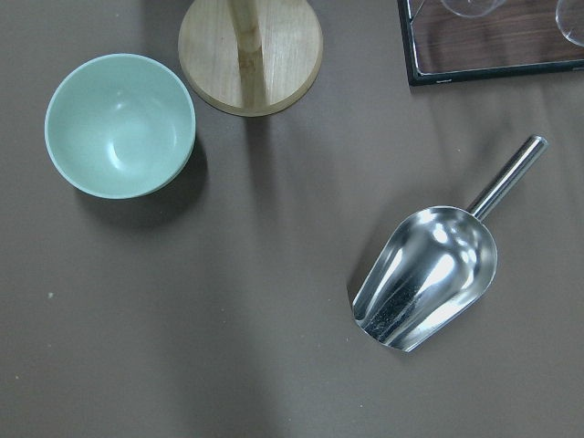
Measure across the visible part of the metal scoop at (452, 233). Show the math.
Actual size ≈ 8.6 cm
Edges: (430, 207), (492, 281)
Size in the image = √((492 − 430)² + (281 − 207)²) = 97 px
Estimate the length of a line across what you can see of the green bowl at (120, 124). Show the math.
Actual size ≈ 13.4 cm
Edges: (45, 126), (195, 126)
Size in the image = 195 − 45 = 150 px
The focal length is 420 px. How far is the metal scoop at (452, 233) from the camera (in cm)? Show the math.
Distance from the camera = focal length × actual size ÷ size in the image = 420 × 8.6 ÷ 97 = 37.2 cm
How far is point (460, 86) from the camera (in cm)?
44.3
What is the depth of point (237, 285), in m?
0.420
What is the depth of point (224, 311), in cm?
41.7
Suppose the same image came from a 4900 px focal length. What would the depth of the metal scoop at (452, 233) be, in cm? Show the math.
Distance from the camera = focal length × actual size ÷ size in the image = 4900 × 8.6 ÷ 97 = 434.4 cm
